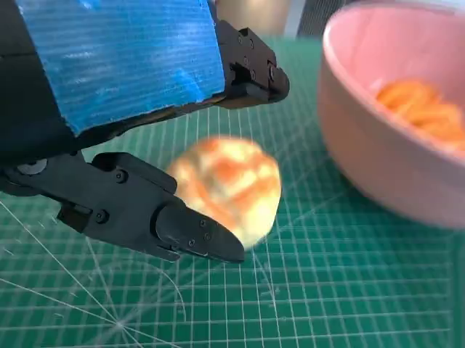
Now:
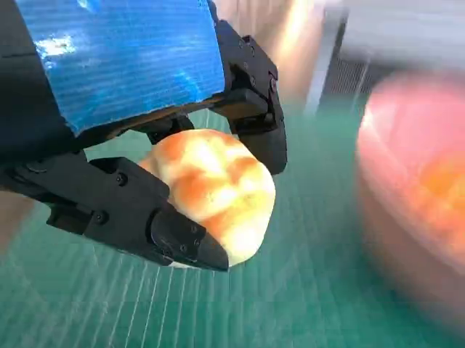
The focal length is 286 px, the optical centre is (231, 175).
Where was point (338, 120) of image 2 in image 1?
[303, 61]
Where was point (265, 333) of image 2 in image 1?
hidden
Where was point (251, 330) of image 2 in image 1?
hidden
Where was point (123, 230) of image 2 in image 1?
on the gripper
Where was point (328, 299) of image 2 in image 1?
[284, 214]
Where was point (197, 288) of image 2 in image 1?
hidden
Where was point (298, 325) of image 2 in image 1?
hidden
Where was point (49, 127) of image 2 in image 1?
on the gripper
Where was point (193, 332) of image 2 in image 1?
hidden
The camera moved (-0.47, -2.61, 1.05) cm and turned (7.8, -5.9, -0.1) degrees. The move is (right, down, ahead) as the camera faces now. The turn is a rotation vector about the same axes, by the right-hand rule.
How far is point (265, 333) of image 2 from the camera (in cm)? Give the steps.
In image 1: hidden, so can't triangulate
Depth by eye ≈ 16.8 cm
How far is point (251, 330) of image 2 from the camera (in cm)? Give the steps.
In image 1: hidden, so can't triangulate
Depth by eye ≈ 17.0 cm
